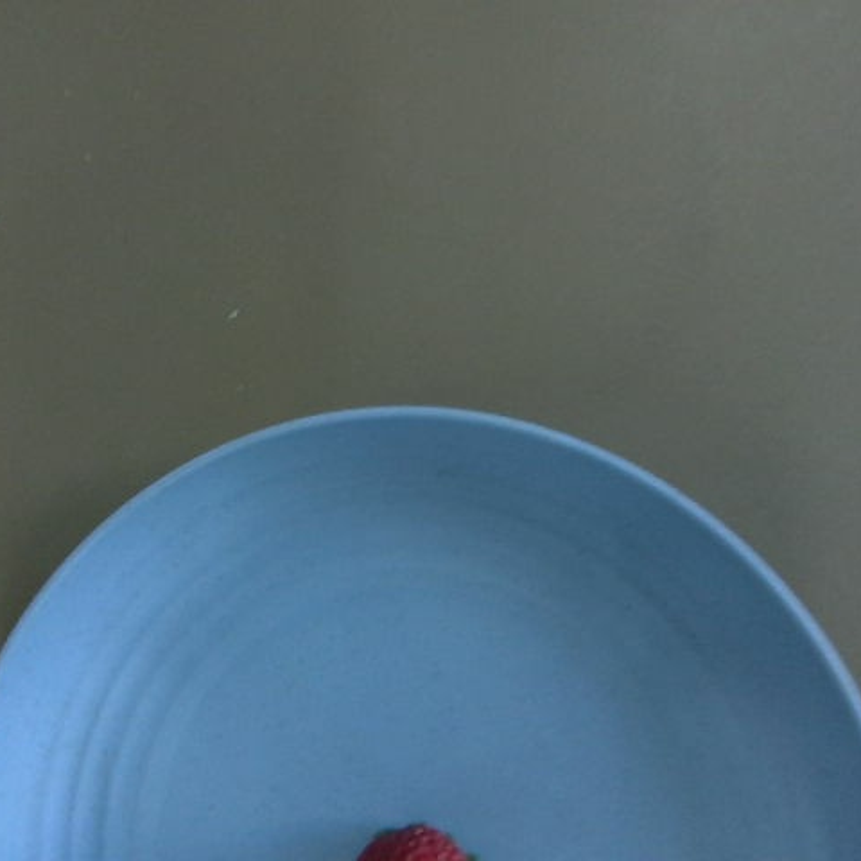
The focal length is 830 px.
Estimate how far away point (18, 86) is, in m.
0.264
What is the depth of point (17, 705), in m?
0.207
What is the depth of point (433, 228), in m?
0.238
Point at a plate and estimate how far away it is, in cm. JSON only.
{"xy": [370, 619], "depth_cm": 22.0}
